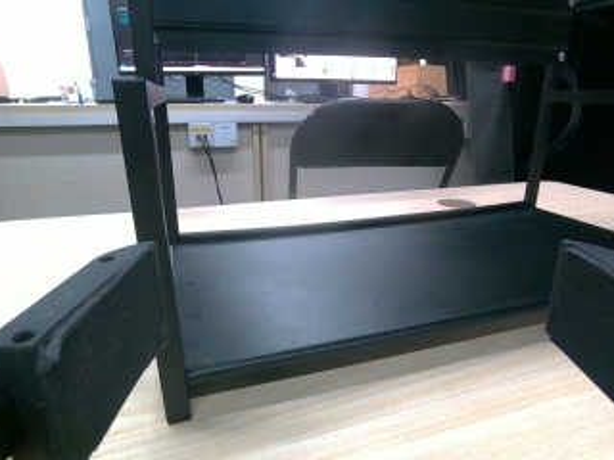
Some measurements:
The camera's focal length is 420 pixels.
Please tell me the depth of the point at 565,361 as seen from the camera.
Depth: 24.5 centimetres.
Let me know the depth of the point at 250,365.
It's roughly 21.2 centimetres from the lens.
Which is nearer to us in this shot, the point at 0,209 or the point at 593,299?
It's the point at 593,299.
